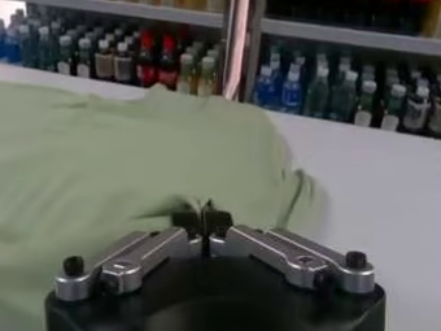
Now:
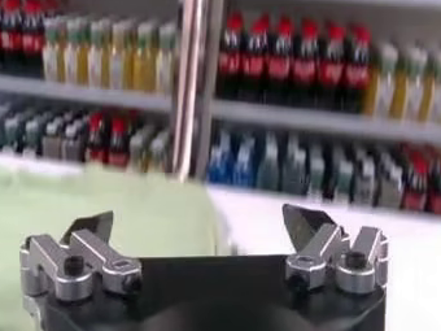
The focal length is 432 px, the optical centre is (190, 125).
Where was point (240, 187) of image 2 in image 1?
[290, 108]
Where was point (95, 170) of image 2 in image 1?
[159, 95]
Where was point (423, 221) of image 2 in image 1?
out of view
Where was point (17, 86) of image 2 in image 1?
[68, 2]
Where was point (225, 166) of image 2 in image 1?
[274, 85]
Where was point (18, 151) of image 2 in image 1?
[73, 67]
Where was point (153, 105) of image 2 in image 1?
[204, 22]
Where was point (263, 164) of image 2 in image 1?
[314, 83]
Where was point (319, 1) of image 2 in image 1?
out of view
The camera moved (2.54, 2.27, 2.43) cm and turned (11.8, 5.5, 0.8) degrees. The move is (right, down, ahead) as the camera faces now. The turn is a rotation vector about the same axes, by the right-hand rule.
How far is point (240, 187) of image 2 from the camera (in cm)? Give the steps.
In image 1: (290, 108)
Lens distortion: small
With the camera's turn undone = (290, 108) rotated by (-11.8, -5.5, -0.8) degrees = (248, 196)
Parallax in y = 196 - 187 = 9 px, too small to triangulate
Estimated depth ≈ 130.7 cm
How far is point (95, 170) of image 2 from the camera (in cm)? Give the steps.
In image 1: (159, 95)
Lens distortion: small
With the camera's turn undone = (159, 95) rotated by (-11.8, -5.5, -0.8) degrees = (117, 185)
Parallax in x = 117 - 95 = 22 px
Pixels from centre = 117 - 190 = -73 px
Depth = (focal length * move right - pixels from centre * move ahead) / parallax = (432 * 2.54 - (-73) * 2.43) / 22 = (1097.28 - (-177.39)) / 22 = 1274.67 / 22 = 57.9 cm
